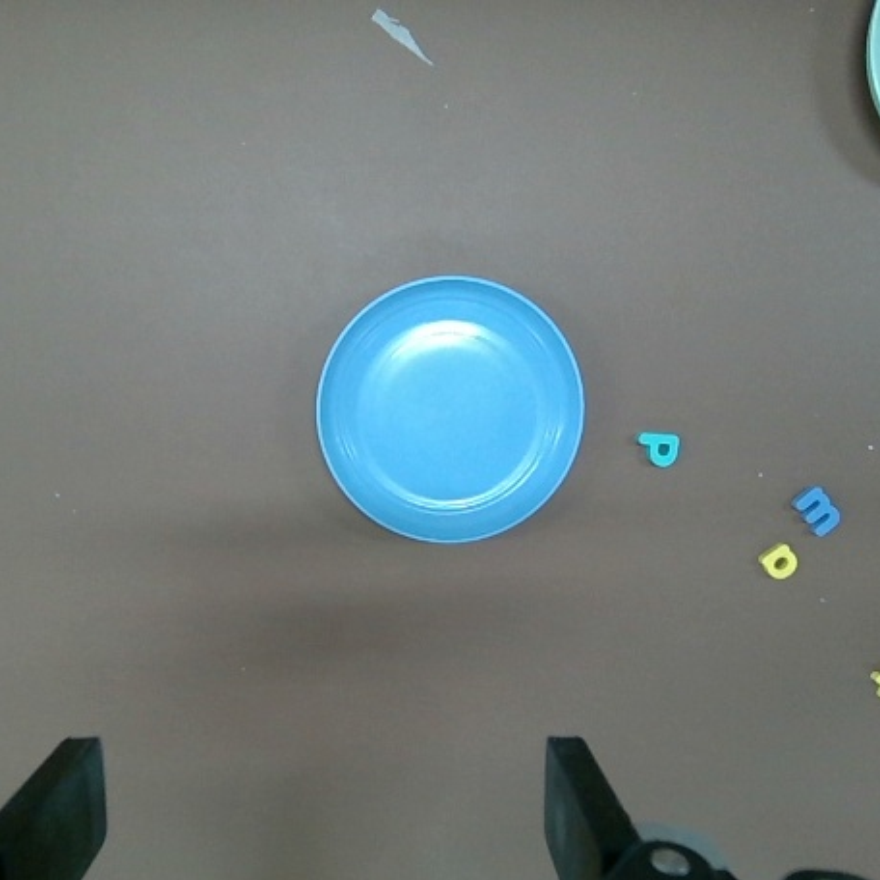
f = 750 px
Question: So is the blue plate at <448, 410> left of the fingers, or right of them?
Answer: Right.

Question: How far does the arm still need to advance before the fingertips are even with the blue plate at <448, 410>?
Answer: 41.3 centimeters.

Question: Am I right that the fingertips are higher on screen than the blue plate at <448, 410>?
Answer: No.

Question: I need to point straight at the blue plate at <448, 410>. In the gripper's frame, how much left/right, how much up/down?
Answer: Right by 6.6 centimeters / up by 7.3 centimeters.

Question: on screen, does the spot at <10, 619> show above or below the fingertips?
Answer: Above.

